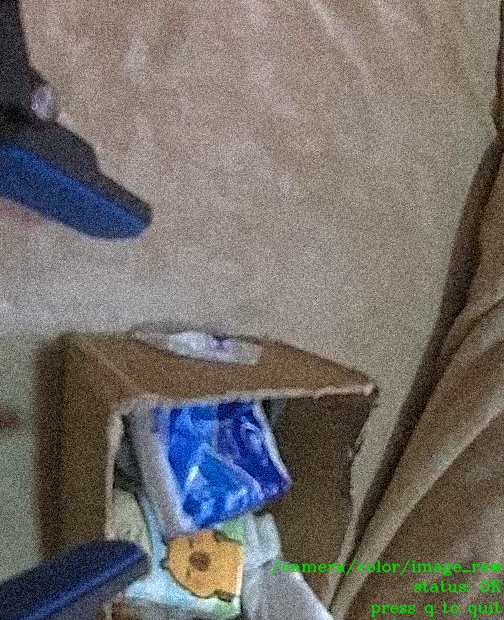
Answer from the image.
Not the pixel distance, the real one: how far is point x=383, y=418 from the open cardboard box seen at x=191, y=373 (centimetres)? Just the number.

21.8

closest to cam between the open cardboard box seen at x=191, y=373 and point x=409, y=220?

open cardboard box seen at x=191, y=373

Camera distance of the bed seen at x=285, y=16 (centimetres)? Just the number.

21.7

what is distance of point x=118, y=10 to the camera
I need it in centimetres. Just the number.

16.8

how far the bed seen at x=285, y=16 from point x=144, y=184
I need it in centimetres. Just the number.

11.8

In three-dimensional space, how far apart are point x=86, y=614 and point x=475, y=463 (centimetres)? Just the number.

31.4

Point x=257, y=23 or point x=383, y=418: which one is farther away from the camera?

point x=383, y=418

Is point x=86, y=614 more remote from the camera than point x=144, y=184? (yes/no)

No.

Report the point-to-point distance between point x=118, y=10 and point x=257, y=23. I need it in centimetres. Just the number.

7.0

